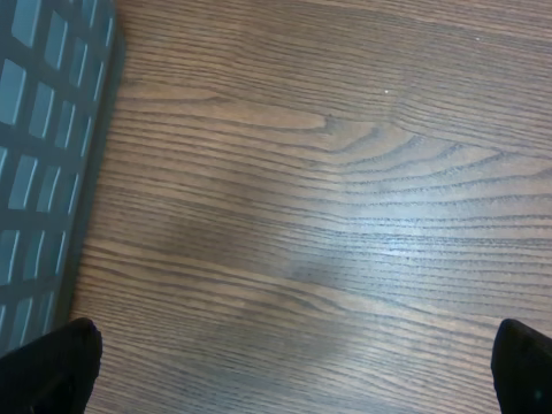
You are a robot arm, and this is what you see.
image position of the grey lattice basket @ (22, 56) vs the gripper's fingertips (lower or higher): higher
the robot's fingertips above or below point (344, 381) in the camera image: above
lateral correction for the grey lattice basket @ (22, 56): left
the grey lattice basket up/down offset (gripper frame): up by 60 mm
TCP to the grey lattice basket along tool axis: 104 mm
